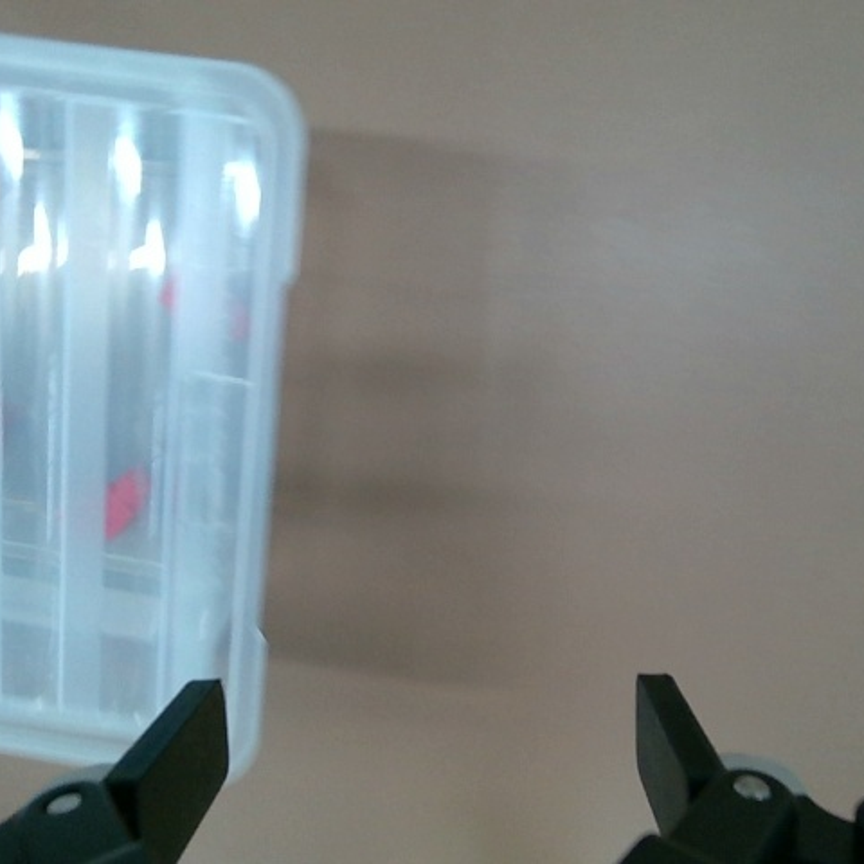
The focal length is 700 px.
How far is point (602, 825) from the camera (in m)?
0.579
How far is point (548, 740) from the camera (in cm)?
57.0
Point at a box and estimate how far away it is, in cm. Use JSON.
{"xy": [267, 360], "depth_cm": 35.0}
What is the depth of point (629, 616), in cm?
55.1
